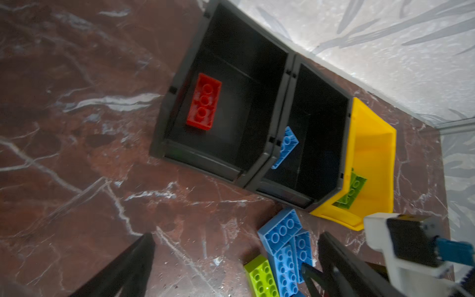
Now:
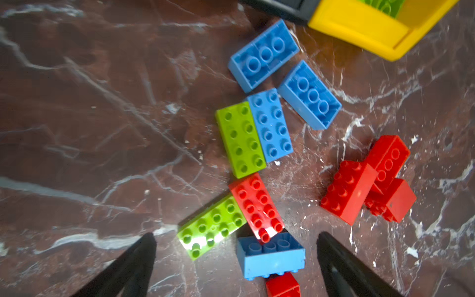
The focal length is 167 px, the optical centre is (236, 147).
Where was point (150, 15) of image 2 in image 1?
[215, 195]
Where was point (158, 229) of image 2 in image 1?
out of view
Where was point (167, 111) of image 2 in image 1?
[213, 264]
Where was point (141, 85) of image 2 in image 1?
[200, 244]
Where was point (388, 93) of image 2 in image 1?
[350, 243]
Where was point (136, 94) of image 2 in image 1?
[195, 252]
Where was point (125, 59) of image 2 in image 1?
[194, 226]
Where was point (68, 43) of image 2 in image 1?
[161, 216]
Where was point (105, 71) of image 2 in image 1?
[179, 235]
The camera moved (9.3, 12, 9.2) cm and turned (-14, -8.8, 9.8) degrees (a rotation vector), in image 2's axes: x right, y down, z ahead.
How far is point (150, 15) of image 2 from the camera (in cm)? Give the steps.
Match in image 1: (215, 195)
Lens distortion: small, but non-square pixels can throw off triangulation
Depth by eye ≈ 15.3 cm
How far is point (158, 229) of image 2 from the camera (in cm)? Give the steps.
Match in image 1: out of view, so can't triangulate
Depth by eye ≈ 16.3 cm
